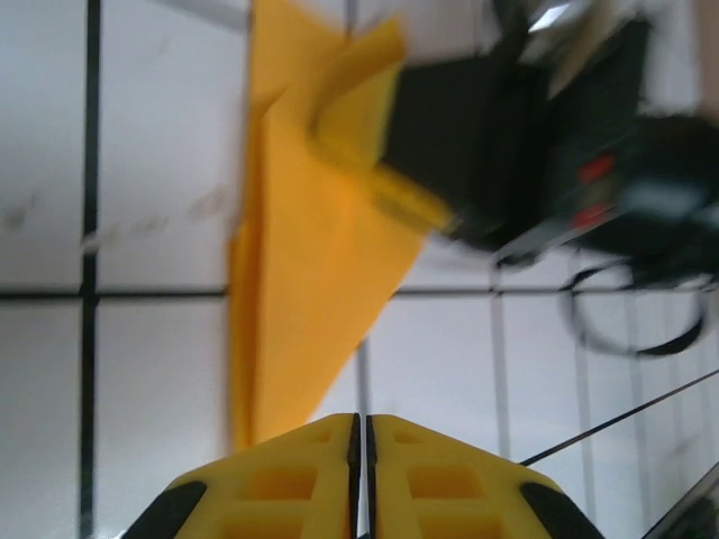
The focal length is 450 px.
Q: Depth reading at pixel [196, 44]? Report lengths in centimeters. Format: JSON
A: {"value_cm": 15.0}
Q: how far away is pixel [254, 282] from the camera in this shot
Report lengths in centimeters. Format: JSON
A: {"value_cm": 15.5}
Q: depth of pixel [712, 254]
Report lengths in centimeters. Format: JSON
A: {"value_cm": 14.7}
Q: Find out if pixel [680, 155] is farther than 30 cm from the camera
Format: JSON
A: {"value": false}
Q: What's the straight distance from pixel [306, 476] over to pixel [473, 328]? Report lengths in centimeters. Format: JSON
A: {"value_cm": 17.8}
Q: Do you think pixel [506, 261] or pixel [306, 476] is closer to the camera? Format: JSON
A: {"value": "pixel [306, 476]"}
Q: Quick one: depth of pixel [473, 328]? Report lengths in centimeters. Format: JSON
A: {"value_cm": 23.5}
